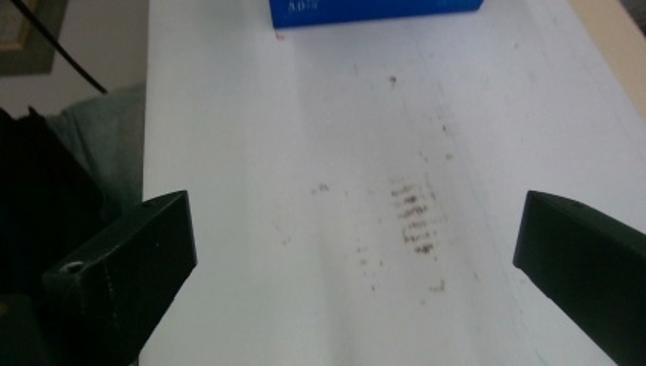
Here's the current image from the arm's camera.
Input: Of point [313, 110] and point [89, 64], which one is farther from the camera?
Output: Point [89, 64].
Input: whats closer to the camera point [41, 183] or point [121, 61]
Output: Point [41, 183].
Input: how far apart point [89, 64] and point [41, 183]
Output: 106.1 centimeters.
Input: Estimate the distance between the camera and point [479, 290].
Output: 27.3 centimeters.
Input: From point [279, 168], how far is point [479, 290]?
Output: 20.2 centimeters.
Input: camera to point [107, 322] distance pls
Output: 6.0 centimeters.
Input: the depth at point [279, 168]?
Output: 31.0 centimeters.
